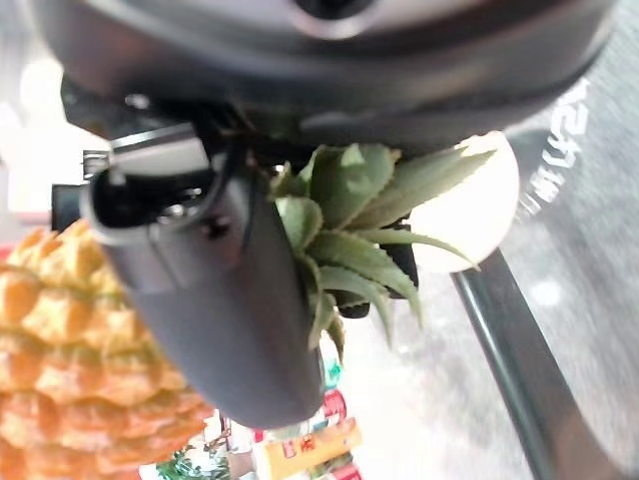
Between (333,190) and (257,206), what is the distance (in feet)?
0.098

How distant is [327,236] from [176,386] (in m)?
0.084

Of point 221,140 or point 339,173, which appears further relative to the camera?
point 339,173

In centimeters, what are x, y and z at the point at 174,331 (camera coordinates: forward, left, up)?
(7.2, 3.5, -2.2)

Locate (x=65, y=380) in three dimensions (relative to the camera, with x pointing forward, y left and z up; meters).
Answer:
(0.092, 0.079, -0.044)

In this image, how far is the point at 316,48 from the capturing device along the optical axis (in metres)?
0.046

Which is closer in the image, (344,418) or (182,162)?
(182,162)

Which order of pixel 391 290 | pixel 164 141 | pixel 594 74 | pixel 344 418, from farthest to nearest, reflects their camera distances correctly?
pixel 344 418, pixel 594 74, pixel 391 290, pixel 164 141

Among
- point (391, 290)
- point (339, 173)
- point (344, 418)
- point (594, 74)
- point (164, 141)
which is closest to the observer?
point (164, 141)

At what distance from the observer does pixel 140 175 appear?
0.206 ft

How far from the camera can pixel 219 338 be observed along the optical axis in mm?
75

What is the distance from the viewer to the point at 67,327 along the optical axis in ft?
0.301

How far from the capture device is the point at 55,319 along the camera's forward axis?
9.1 cm

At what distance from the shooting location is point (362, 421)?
65.7 cm

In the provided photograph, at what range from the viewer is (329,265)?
0.104 m

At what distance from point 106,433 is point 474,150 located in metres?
0.146

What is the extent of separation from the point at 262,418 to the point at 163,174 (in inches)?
3.20

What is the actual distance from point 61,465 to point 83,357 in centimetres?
4.0

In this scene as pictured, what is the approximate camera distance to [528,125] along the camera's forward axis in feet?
1.006

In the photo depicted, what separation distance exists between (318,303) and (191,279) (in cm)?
4.7

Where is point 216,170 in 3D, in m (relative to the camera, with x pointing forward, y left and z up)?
(0.061, 0.021, 0.014)

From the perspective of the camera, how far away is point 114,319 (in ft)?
0.311

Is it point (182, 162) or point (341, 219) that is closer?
point (182, 162)
